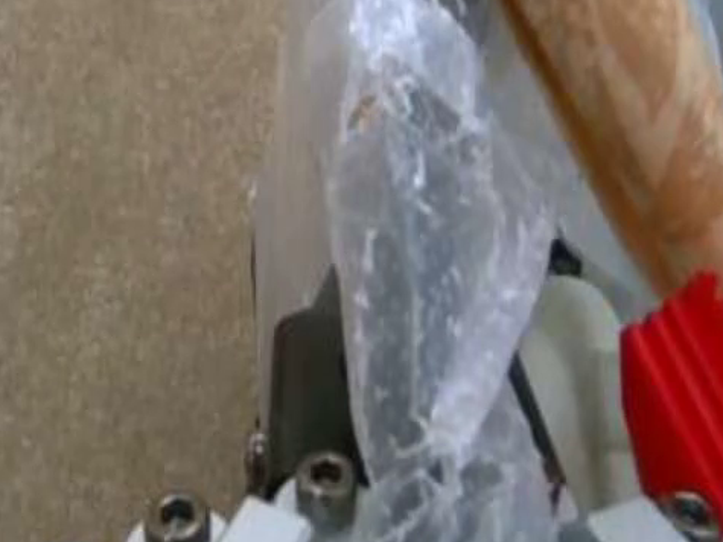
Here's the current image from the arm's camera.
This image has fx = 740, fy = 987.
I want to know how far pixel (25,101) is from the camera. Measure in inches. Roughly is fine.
17
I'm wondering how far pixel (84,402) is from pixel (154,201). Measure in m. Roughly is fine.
0.10
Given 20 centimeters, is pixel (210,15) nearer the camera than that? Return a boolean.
false
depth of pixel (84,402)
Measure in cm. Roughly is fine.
36
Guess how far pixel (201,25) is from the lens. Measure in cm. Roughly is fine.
50
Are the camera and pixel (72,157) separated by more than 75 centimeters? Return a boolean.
false
